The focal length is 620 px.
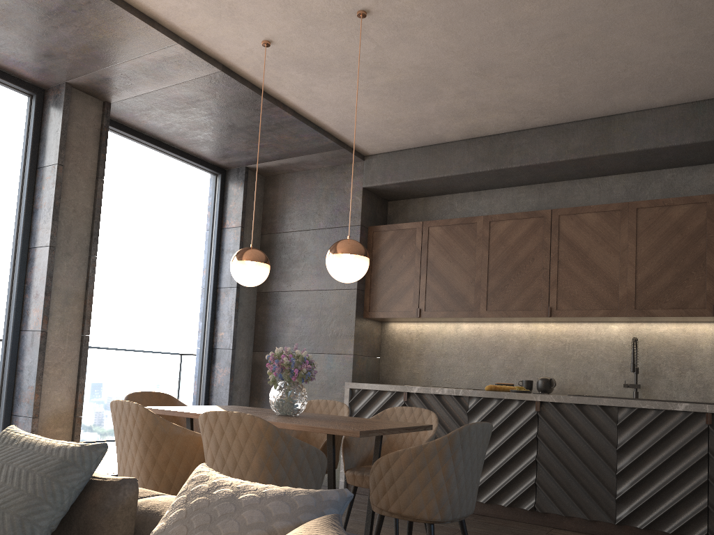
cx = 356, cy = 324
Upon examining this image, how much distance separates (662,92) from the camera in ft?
13.8

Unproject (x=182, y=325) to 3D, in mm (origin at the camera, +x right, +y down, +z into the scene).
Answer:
(-1634, 17, 5761)

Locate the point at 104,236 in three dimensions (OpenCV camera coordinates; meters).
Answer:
(-2.07, -0.72, 5.05)

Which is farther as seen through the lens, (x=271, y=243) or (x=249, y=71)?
(x=271, y=243)

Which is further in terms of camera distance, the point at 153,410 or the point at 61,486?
the point at 153,410

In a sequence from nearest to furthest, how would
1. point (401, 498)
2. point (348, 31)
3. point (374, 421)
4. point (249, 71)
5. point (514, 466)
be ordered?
1. point (401, 498)
2. point (374, 421)
3. point (348, 31)
4. point (249, 71)
5. point (514, 466)

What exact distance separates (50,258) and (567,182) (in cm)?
410

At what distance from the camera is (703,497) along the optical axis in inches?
156

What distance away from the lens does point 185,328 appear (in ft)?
19.0

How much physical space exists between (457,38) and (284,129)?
72.9 inches

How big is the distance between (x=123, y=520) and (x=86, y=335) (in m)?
3.26

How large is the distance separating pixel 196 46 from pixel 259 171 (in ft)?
7.38

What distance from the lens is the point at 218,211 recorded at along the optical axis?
6.10 metres

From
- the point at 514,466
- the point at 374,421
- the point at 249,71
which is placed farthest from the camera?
the point at 514,466

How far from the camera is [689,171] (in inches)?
186

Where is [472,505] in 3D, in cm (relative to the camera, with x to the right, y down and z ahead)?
(53, 84, 285)

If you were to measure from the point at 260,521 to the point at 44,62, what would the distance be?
13.1 feet

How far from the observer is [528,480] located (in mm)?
4561

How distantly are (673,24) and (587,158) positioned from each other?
1.32 m

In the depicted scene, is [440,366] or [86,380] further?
[440,366]

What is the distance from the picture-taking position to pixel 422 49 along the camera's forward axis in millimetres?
3823

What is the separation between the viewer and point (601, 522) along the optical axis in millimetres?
4277

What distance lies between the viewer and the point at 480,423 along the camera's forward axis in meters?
2.77
